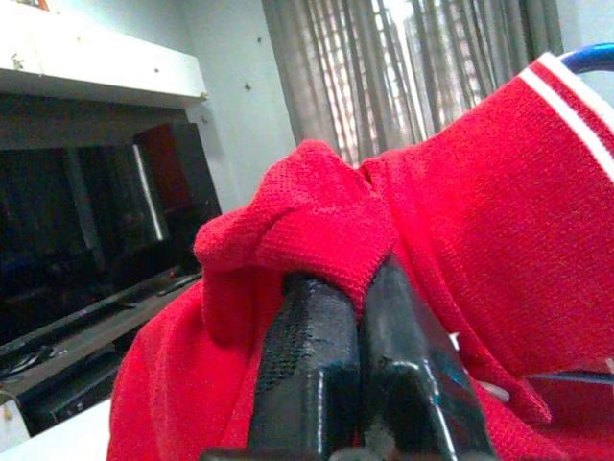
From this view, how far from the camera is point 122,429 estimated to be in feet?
0.409

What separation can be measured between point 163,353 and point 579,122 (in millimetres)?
119

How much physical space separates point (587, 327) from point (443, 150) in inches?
2.00

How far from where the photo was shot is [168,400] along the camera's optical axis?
0.346 feet

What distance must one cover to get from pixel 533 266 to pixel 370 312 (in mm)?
41

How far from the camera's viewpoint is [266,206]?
0.075 m

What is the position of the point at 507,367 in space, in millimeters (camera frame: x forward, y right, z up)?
(84, 43, -30)

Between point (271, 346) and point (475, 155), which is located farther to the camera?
point (475, 155)

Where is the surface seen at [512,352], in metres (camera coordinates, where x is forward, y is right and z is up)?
(0.083, 0.043, -0.026)

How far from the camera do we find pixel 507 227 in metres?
0.085

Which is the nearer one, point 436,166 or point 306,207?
point 306,207

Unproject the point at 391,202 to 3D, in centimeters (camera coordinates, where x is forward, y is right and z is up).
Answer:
(9.5, 2.0, 0.7)

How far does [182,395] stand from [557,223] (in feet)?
0.332

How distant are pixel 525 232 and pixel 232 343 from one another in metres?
0.079

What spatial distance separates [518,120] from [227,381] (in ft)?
0.323

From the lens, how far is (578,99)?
0.258 ft

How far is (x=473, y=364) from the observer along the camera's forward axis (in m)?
0.082

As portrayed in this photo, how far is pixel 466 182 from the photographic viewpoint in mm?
91

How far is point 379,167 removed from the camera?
0.348 feet

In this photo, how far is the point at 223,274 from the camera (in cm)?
9.4

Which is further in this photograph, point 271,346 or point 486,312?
point 486,312
